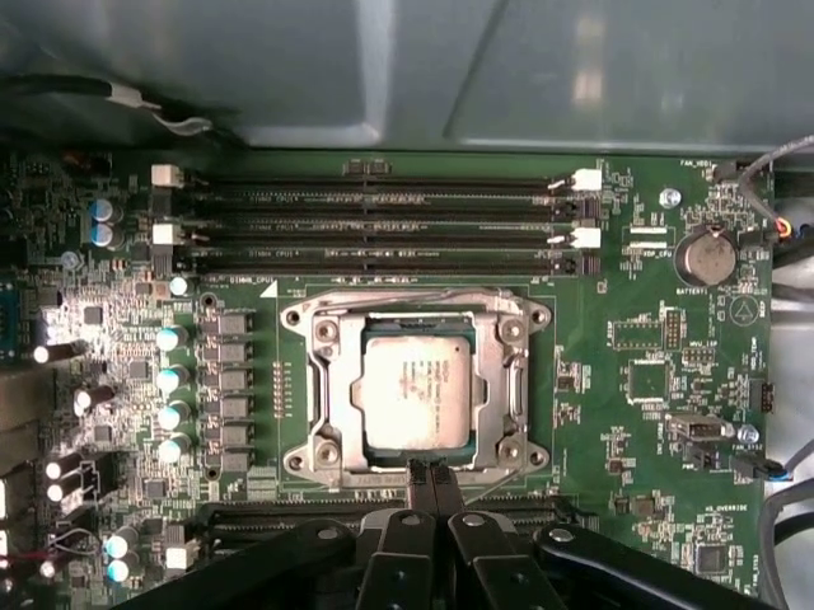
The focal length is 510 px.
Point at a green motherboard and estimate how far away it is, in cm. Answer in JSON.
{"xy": [649, 383], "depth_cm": 20.3}
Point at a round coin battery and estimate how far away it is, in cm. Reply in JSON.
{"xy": [706, 254], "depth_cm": 19.5}
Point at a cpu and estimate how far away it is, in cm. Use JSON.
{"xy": [416, 390], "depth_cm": 19.0}
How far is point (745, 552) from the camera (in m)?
0.209
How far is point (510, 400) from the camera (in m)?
0.194
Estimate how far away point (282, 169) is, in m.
0.192
